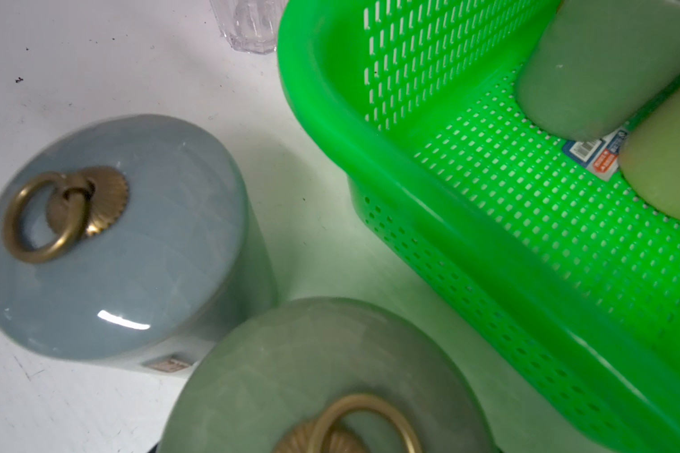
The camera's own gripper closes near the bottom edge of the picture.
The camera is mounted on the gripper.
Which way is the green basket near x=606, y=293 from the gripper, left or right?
right

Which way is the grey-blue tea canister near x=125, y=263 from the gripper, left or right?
left

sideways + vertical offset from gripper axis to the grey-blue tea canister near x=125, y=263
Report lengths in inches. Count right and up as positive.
-2.1, 2.1

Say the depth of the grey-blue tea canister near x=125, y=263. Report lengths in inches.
3.1

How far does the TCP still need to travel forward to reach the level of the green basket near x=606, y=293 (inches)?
3.4

